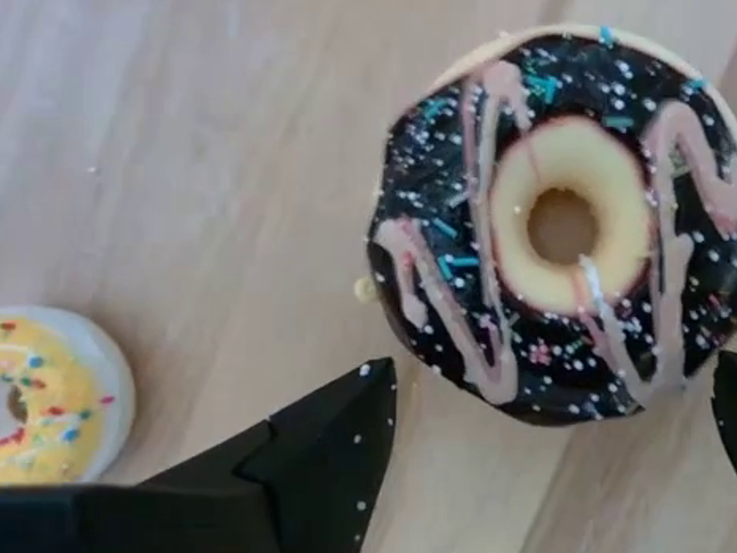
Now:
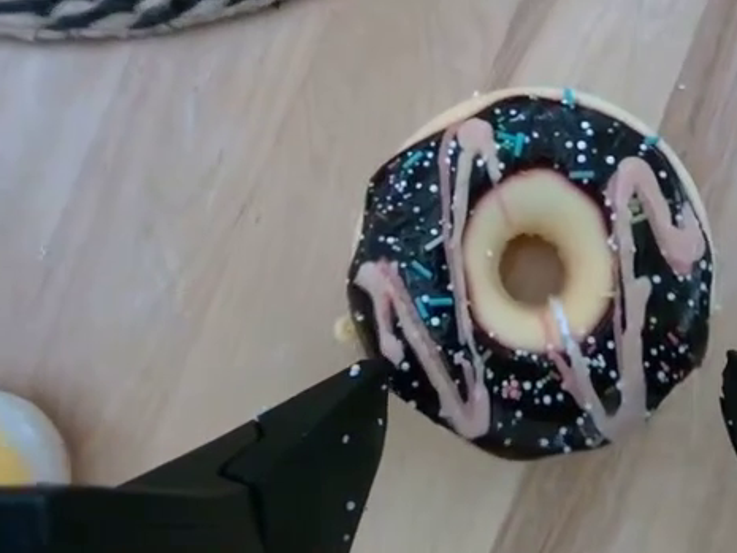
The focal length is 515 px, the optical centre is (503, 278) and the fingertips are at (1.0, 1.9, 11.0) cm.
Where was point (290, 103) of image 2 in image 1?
[339, 12]
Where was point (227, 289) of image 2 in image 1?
[279, 211]
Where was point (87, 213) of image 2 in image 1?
[135, 128]
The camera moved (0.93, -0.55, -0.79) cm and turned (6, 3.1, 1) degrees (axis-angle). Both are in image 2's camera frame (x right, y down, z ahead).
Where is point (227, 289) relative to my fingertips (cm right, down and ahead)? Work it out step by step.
In image 1: (279, 211)
Lens distortion: small
Without the rotation = (279, 211) rotated by (-6, -3.1, -1) degrees = (246, 269)
Disparity in y = 269 - 289 = -20 px
Pixels from centre = 269 - 278 = -9 px
Depth = (focal length * move down - pixels from centre * move ahead) / disparity = (515 * (-0.55) - (-9) * (-0.79)) / (-20) = (-283.25 - 7.11) / (-20) = -290.36 / (-20) = 14.5 cm
Right of the camera = (x - centre x) * depth / focal length = (227 - 503) * 14.5 / 515 = -7.8 cm
Down from the camera = (y - centre y) * depth / focal length = (289 - 278) * 14.5 / 515 = 0.3 cm
Offset = (right, down, depth) - fingertips = (-7.8, 0.3, 14.5) - (1.0, 1.9, 11.0) = (-8.8, -1.6, 3.5) cm
Between the fingers? no
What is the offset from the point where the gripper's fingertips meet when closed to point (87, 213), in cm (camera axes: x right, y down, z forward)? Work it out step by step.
In image 1: (135, 128)
Lens distortion: small
Without the rotation = (135, 128) rotated by (-6, -3.1, -1) degrees = (99, 187)
Disparity in y = 187 - 213 = -26 px
Pixels from centre = 187 - 278 = -91 px
Depth = (focal length * move down - pixels from centre * move ahead) / disparity = (515 * (-0.55) - (-91) * (-0.79)) / (-26) = (-283.25 - 71.89) / (-26) = -355.14 / (-26) = 13.7 cm
Right of the camera: about -11.2 cm
Down from the camera: about -1.8 cm
Offset = (right, down, depth) - fingertips = (-11.2, -1.8, 13.7) - (1.0, 1.9, 11.0) = (-12.2, -3.7, 2.7) cm
Between the fingers? no
